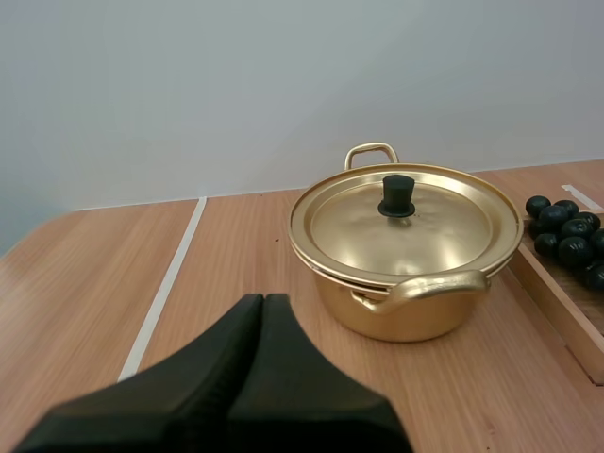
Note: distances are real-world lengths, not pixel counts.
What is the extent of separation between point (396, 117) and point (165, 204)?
0.326m

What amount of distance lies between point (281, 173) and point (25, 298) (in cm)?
31.0

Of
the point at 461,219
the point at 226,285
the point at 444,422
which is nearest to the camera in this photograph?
the point at 444,422

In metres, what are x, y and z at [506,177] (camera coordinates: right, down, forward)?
(0.255, -0.061, 0.471)

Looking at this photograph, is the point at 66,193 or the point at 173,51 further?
the point at 66,193

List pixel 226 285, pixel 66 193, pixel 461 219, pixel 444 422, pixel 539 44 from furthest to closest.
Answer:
pixel 66 193, pixel 539 44, pixel 226 285, pixel 461 219, pixel 444 422

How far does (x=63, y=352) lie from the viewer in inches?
11.54

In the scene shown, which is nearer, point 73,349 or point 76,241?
point 73,349

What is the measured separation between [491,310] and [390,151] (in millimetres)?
170

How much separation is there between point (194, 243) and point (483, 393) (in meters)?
0.312

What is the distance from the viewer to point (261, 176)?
19.34 inches

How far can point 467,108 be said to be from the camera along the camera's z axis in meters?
0.444

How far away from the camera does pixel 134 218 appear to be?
0.476 m

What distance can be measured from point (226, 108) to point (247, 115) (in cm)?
2.7

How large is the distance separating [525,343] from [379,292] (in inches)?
5.06

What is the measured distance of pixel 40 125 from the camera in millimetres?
443

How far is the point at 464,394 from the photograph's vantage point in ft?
0.764

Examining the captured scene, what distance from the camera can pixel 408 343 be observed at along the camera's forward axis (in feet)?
0.886

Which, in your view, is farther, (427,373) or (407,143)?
(407,143)

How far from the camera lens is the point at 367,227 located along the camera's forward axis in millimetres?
269

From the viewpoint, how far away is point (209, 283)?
1.149 ft

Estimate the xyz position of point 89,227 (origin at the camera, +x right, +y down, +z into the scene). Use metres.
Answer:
(-0.280, 0.003, 0.465)

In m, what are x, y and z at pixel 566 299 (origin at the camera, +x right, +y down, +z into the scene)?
(0.183, 0.053, 0.258)
